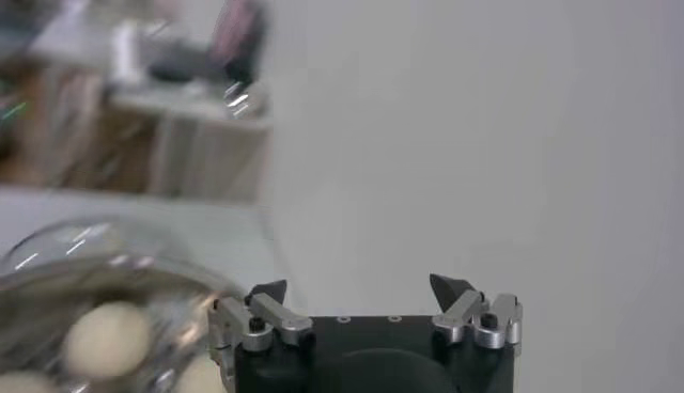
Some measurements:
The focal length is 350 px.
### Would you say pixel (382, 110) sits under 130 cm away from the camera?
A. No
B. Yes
B.

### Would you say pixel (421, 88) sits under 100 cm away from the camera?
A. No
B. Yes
B.

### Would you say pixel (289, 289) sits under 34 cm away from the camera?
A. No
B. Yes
A.

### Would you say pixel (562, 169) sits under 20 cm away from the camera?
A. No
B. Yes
A.

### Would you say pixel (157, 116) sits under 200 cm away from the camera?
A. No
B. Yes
B.

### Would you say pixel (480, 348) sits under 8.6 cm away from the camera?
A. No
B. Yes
A.

